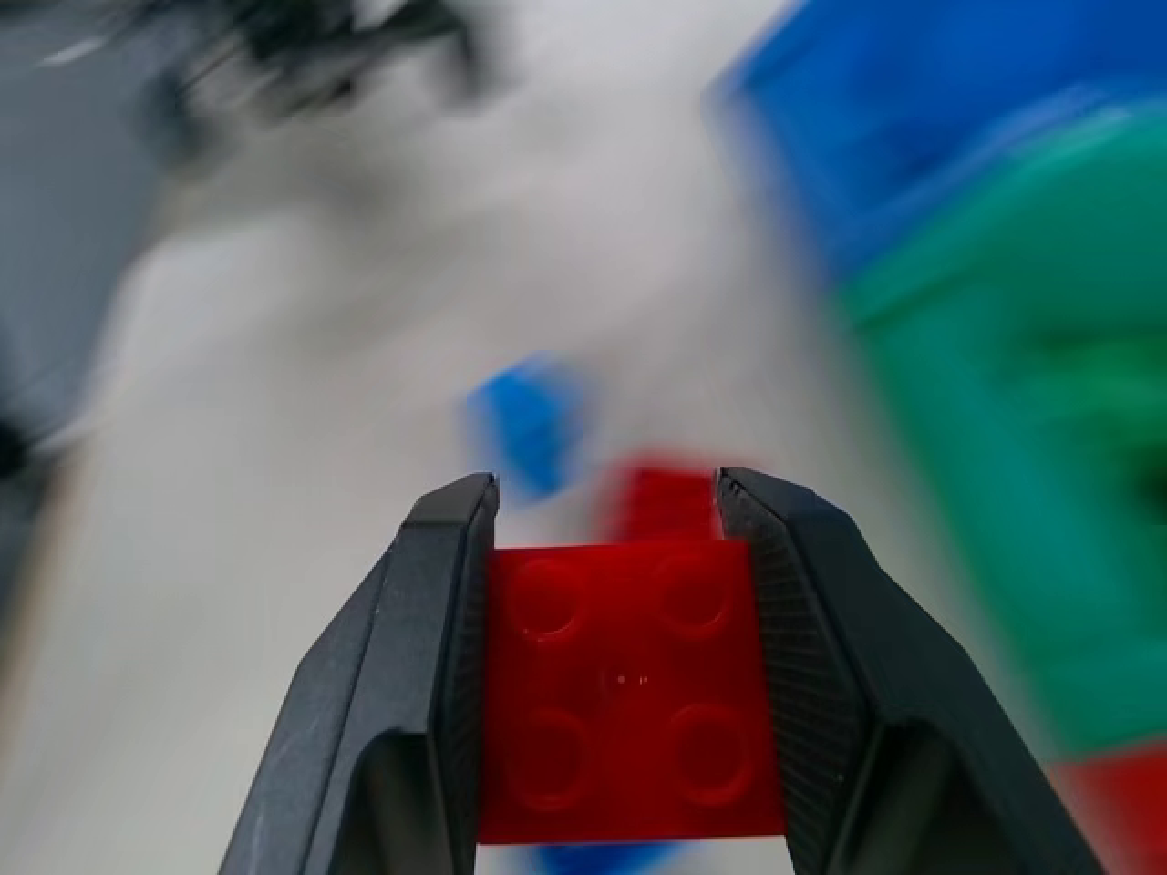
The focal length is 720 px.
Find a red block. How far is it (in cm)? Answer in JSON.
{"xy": [629, 689], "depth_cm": 7.7}
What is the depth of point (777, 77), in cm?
25.5
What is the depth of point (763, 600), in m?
0.079
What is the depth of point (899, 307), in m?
0.178
